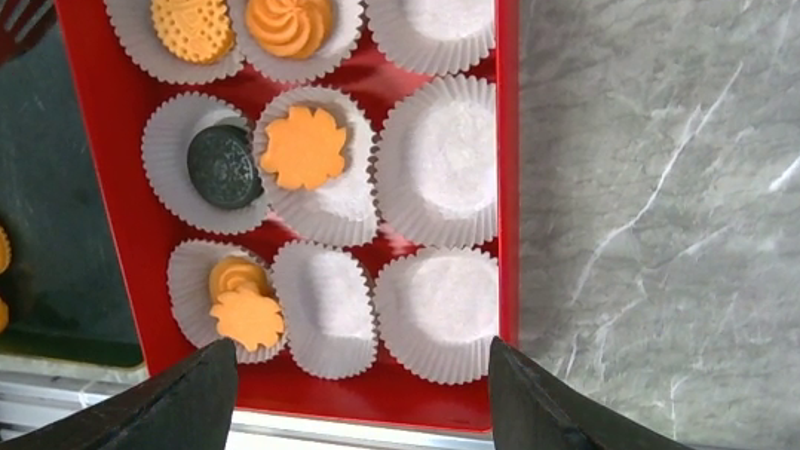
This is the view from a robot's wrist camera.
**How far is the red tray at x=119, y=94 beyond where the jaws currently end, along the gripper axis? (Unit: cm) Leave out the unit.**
18.2

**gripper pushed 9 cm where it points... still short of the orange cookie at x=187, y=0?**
Yes

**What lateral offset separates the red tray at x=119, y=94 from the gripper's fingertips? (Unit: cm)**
13.0 to the left

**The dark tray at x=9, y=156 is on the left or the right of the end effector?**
left

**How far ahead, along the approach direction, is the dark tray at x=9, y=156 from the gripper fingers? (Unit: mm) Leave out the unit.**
222

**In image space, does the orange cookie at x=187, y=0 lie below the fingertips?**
No

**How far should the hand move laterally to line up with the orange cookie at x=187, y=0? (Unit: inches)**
3.7 to the left

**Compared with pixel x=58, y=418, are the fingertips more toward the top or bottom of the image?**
Top

